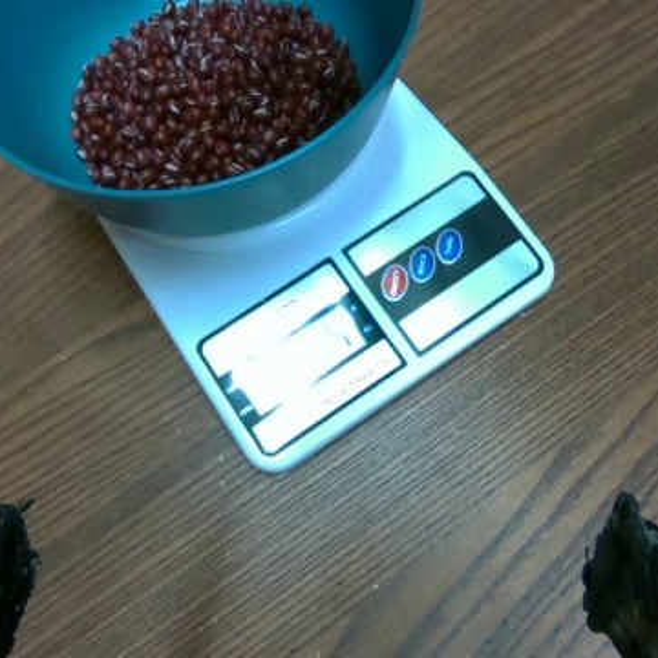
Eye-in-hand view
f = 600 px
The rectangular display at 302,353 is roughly 6.7 cm across.
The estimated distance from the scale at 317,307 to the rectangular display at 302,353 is 2.0 cm.
